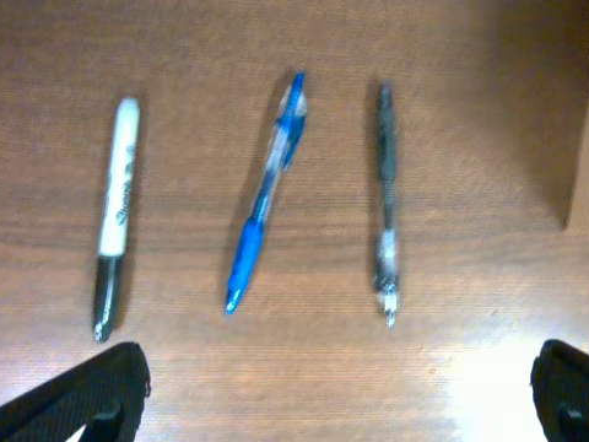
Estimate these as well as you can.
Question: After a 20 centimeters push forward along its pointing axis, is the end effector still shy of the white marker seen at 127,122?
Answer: No.

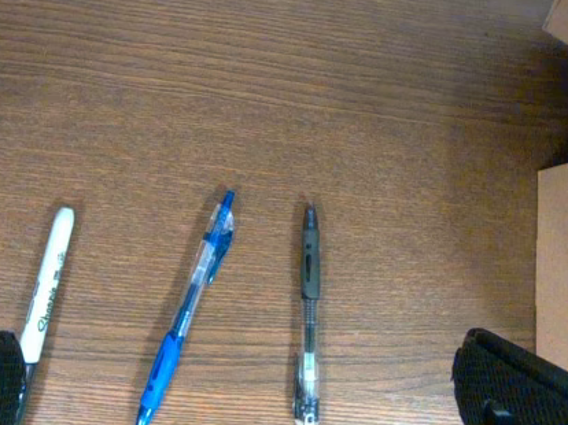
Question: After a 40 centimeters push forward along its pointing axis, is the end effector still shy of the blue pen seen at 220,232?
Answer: No.

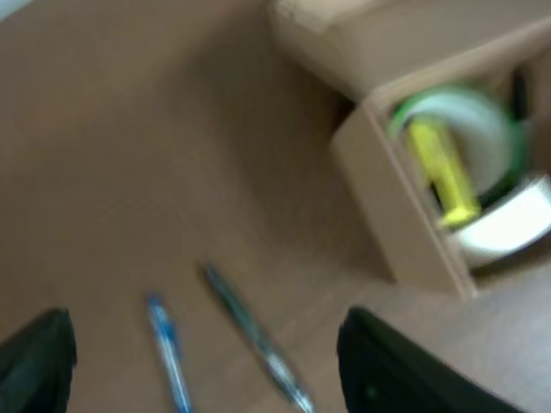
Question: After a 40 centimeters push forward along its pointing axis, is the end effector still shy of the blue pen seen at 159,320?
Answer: No.

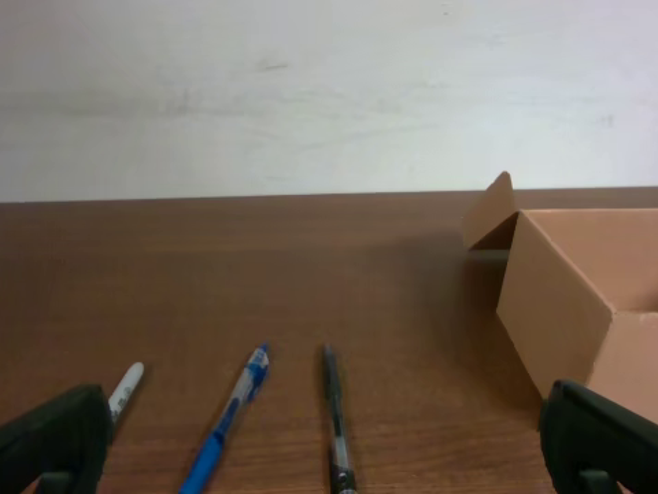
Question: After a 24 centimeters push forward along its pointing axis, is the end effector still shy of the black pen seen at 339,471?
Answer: No.

